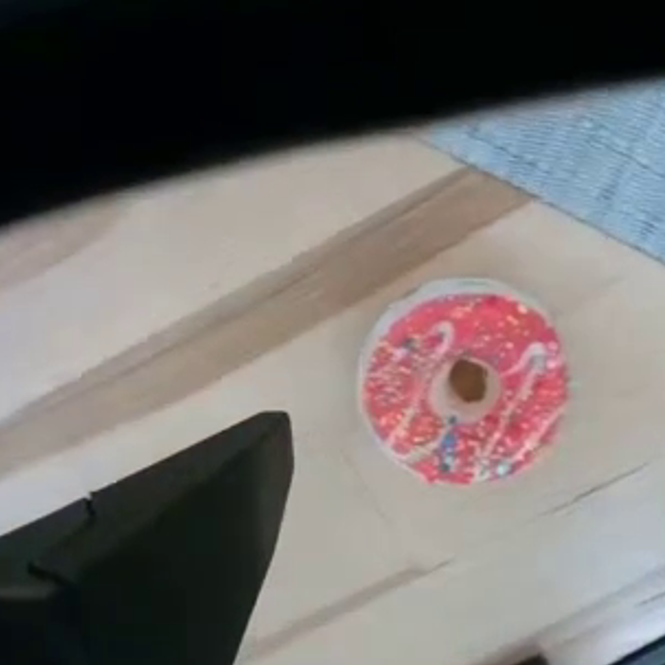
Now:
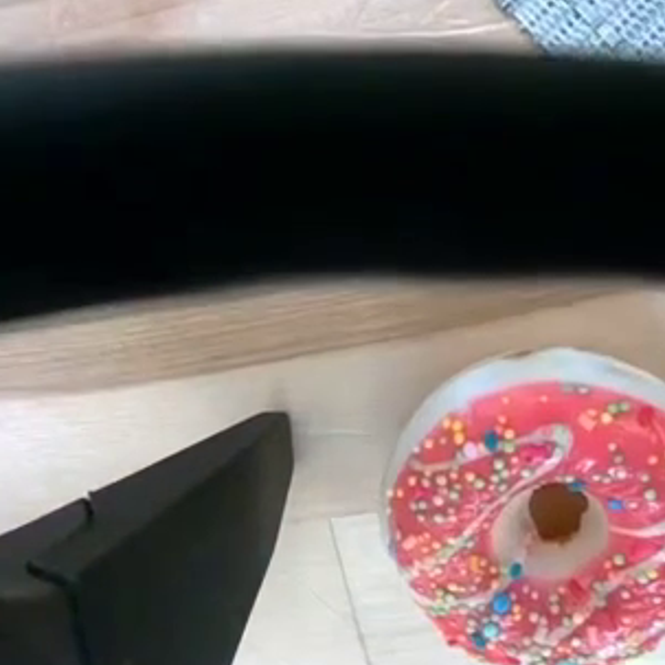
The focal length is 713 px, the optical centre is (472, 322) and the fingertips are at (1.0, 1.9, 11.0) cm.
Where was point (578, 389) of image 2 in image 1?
[447, 298]
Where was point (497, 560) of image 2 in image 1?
[438, 416]
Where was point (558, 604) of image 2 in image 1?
[483, 431]
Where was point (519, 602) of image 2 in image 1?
[460, 437]
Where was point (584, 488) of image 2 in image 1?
[473, 356]
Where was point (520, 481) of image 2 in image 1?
[432, 361]
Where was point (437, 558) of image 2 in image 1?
[402, 424]
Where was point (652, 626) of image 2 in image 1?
[543, 425]
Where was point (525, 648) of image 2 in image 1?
[472, 463]
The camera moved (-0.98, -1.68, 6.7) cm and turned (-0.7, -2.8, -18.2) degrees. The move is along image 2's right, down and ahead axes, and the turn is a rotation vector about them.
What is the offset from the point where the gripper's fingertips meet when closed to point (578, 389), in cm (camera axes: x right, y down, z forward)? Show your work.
In image 1: (447, 298)
Lens distortion: small
Without the rotation = (447, 298) rotated by (0.7, 2.8, 18.2) degrees = (491, 288)
Parallax in y = 288 − 389 = -101 px
Pixels from centre = 288 − 322 = -34 px
Depth = (focal length × move down − pixels from centre × move ahead) / parallax = (713 × (-1.68) − (-34) × 6.7) / (-101) = (-1197.84 − (-227.8)) / (-101) = -970.04 / (-101) = 9.6 cm
Right of the camera = (x − centre x) × depth / focal length = (578 − 472) × 9.6 / 713 = 1.4 cm
Down from the camera = (y − centre y) × depth / focal length = (389 − 322) × 9.6 / 713 = 0.9 cm
Offset = (right, down, depth) − fingertips = (1.4, 0.9, 9.6) − (1.0, 1.9, 11.0) = (0.4, -1.0, -1.4) cm
Between the fingers? maybe
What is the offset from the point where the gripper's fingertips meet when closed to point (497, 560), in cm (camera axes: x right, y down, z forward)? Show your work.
In image 1: (438, 416)
Lens distortion: small
Without the rotation = (438, 416) rotated by (0.7, 2.8, 18.2) degrees = (446, 397)
Parallax in y = 397 − 560 = -163 px
Pixels from centre = 397 − 322 = 75 px
Depth = (focal length × move down − pixels from centre × move ahead) / parallax = (713 × (-1.68) − 75 × 6.7) / (-163) = (-1197.84 − 502.5) / (-163) = -1700.34 / (-163) = 10.4 cm
Right of the camera = (x − centre x) × depth / focal length = (497 − 472) × 10.4 / 713 = 0.4 cm
Down from the camera = (y − centre y) × depth / focal length = (560 − 322) × 10.4 / 713 = 3.5 cm
Offset = (right, down, depth) − fingertips = (0.4, 3.5, 10.4) − (1.0, 1.9, 11.0) = (-0.6, 1.6, -0.6) cm
Between the fingers? maybe
